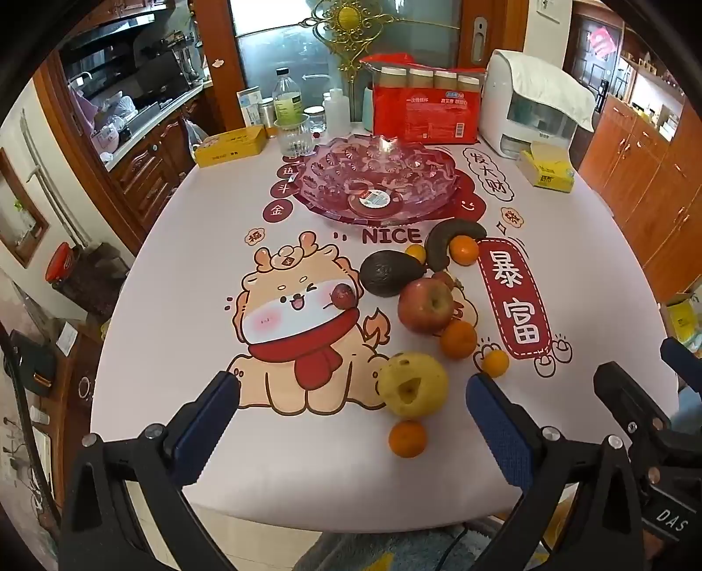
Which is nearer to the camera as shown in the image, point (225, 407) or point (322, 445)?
point (225, 407)

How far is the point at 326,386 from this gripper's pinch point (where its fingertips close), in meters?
0.18

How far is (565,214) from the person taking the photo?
0.44m

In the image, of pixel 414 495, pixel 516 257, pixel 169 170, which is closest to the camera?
pixel 414 495

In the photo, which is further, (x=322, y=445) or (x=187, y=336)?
(x=187, y=336)

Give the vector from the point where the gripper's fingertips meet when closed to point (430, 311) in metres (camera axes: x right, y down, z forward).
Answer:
(0.088, -0.021, 0.151)

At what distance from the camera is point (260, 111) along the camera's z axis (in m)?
0.56

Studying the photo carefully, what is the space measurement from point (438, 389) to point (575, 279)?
35.9 centimetres

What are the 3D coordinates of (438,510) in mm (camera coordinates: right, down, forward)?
(95, 228, 212)

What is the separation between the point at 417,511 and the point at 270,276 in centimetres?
35.8

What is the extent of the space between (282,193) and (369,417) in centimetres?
41.7

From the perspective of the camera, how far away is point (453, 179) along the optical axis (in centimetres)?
38.4

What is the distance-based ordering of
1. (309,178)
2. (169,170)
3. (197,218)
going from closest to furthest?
(309,178), (197,218), (169,170)

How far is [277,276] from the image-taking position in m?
0.38

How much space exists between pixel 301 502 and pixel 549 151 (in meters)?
0.82

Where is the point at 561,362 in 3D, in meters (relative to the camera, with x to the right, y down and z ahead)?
(0.297, 0.090, 0.285)

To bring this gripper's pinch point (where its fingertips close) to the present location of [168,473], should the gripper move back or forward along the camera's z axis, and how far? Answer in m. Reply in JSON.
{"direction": "back", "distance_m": 0.083}

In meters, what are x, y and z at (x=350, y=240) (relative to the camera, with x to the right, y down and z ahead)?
(0.001, -0.087, 0.406)

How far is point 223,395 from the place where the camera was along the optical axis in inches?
3.68

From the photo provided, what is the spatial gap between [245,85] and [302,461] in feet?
2.85

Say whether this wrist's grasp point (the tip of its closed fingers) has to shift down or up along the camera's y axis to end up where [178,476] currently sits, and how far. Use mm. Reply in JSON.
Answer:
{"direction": "down", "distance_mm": 18}

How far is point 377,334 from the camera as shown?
0.33 meters

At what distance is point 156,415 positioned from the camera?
271mm

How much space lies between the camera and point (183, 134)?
1334mm

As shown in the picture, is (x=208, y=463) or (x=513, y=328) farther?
(x=513, y=328)

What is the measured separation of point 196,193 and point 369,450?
602 millimetres

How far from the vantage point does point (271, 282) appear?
372 mm
